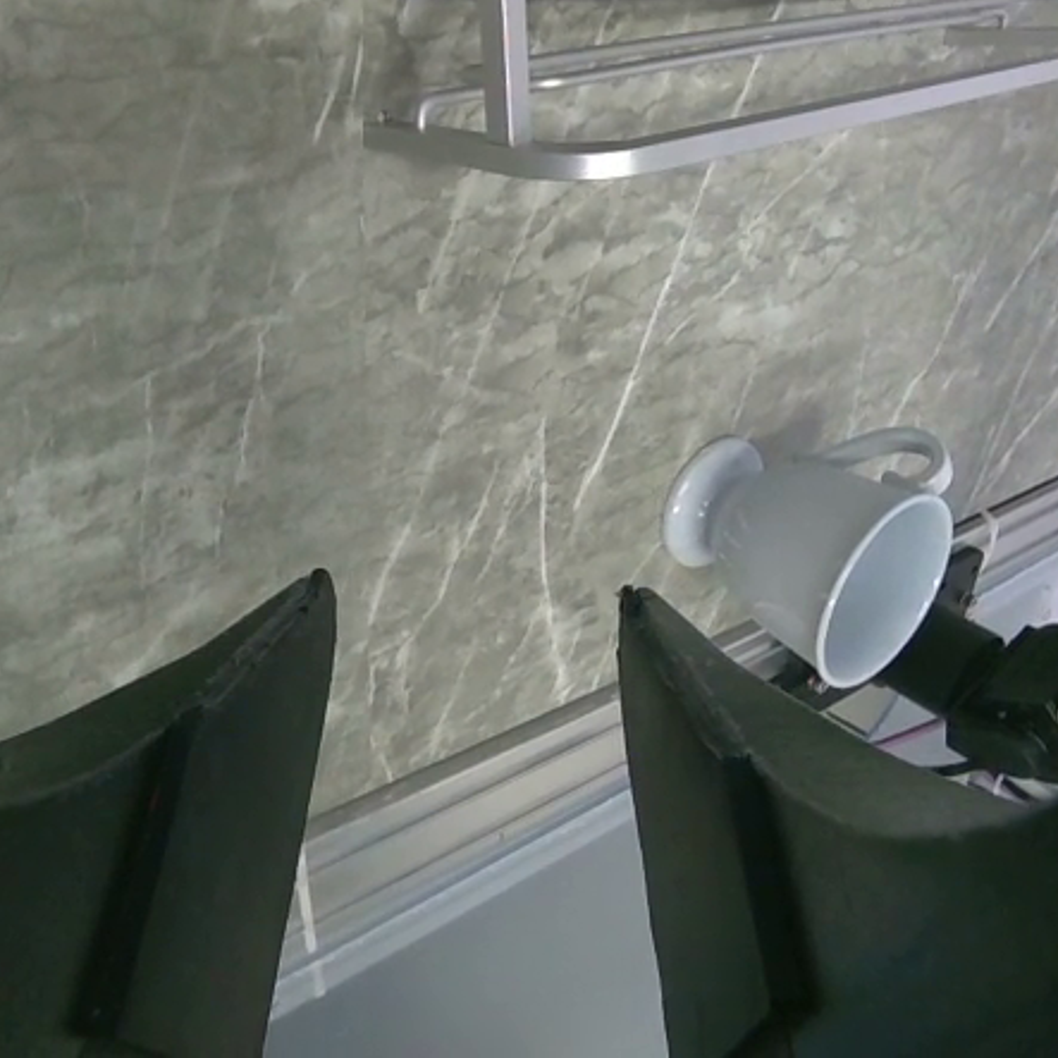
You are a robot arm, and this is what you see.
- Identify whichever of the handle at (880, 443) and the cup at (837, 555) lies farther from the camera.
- the handle
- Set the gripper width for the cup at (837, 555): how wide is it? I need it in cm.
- 11.3 centimetres
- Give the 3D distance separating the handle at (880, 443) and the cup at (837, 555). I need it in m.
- 0.081 metres
